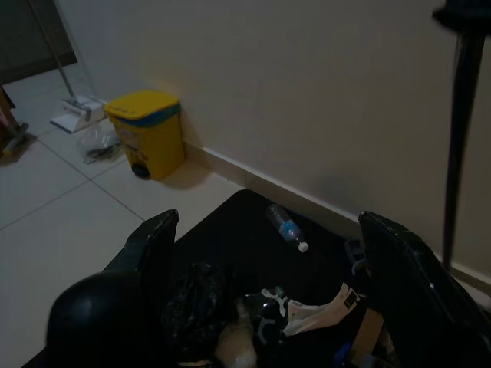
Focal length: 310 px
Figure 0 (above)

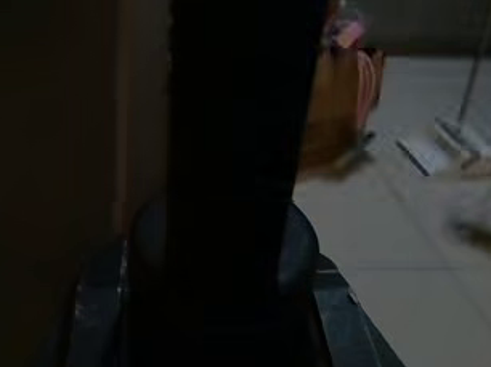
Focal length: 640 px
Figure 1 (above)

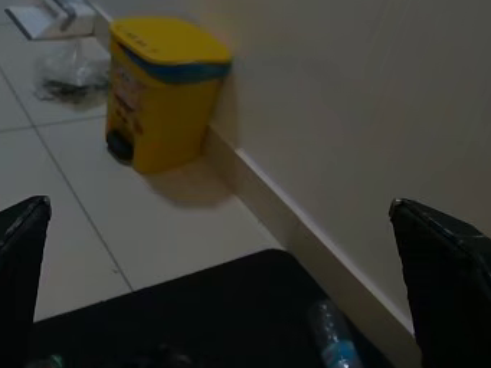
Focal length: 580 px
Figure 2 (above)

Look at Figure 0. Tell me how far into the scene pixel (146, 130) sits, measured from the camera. It's about 922 millimeters away.
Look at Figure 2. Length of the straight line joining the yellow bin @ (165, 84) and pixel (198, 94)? My estimate is 84 millimeters.
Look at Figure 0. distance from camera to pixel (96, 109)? Depth: 1331 millimeters.
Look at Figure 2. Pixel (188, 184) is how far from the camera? Maybe 1102 millimeters.
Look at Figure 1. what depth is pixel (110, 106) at Somewhere near 659 millimeters.
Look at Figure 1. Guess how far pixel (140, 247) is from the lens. I'd say 74 millimeters.
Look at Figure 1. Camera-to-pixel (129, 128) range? Around 681 millimeters.
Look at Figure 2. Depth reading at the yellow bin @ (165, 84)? Somewhere near 979 millimeters.
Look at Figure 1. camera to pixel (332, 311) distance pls 81 millimeters from the camera.
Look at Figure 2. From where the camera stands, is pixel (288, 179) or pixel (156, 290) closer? Pixel (156, 290) is closer.
